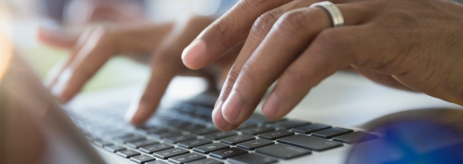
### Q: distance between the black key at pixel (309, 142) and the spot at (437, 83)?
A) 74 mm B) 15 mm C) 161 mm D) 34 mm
A

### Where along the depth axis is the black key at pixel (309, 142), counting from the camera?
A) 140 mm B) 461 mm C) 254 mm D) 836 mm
C

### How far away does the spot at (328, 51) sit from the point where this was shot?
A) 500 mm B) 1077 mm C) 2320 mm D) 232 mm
D

